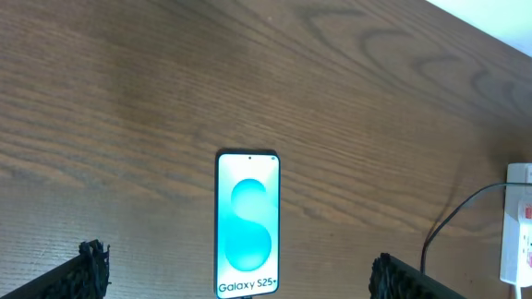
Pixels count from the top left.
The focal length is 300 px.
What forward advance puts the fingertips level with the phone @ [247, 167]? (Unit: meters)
~0.227 m
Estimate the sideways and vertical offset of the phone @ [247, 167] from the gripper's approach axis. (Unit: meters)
Right by 0.010 m; down by 0.075 m
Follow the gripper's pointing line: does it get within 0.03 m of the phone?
No
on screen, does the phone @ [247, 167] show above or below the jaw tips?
Above
